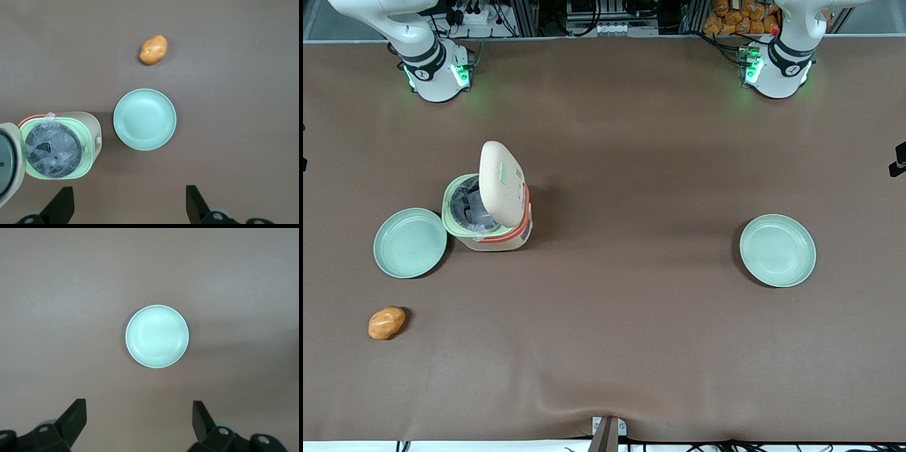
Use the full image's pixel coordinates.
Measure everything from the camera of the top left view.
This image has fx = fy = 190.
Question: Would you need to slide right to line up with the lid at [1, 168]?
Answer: No.

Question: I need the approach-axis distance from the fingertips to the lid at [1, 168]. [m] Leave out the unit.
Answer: 0.242

